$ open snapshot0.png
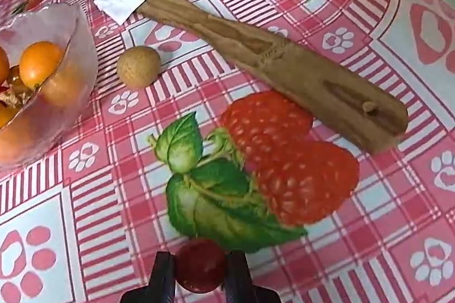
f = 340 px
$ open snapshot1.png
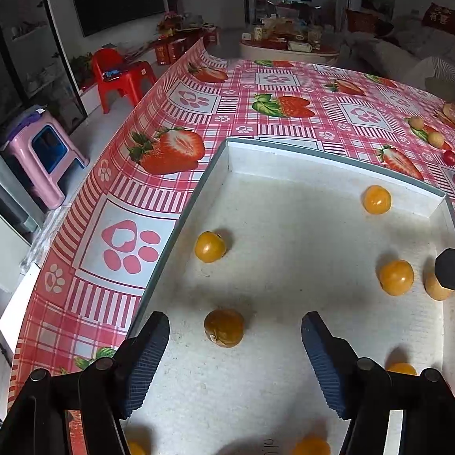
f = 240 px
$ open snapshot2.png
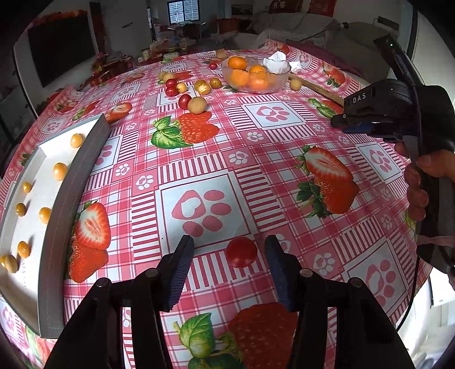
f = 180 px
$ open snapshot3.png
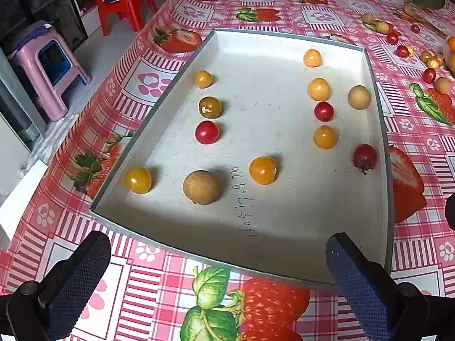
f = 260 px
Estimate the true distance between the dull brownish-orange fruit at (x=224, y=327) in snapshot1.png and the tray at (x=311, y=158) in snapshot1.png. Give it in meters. About 0.148 m
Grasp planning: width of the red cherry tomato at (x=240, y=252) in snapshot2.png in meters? About 0.022 m
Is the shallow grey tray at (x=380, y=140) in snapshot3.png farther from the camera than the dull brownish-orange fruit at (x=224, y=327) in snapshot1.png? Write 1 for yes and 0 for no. 1
